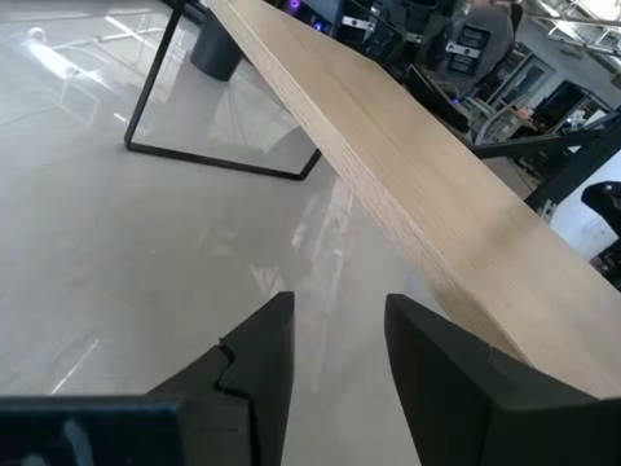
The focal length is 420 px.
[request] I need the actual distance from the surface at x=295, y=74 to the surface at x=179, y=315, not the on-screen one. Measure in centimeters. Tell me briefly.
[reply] Close to 13.4 cm.
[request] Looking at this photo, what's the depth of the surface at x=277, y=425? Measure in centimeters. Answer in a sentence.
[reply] Its depth is about 7.9 cm.
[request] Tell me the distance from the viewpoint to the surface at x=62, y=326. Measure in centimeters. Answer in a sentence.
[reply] It's roughly 18.1 cm from the lens.
